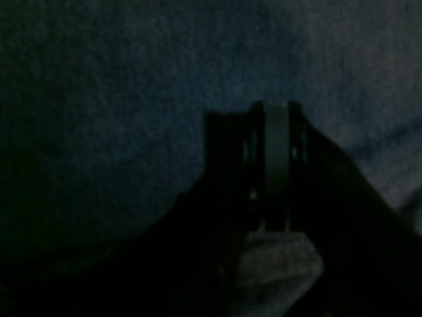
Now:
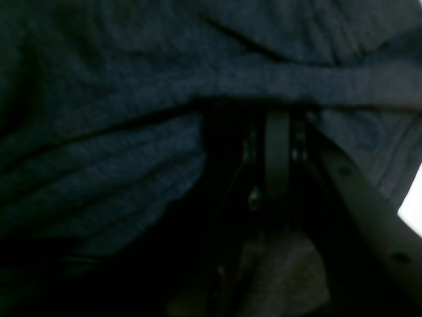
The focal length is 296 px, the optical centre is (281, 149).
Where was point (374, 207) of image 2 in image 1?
on the gripper
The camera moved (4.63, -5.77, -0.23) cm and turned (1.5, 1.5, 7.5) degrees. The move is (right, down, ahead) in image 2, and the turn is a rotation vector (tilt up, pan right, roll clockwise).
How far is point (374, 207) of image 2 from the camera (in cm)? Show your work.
Match in image 1: it moves with the camera, so can't triangulate
Depth ≈ 6.7 cm
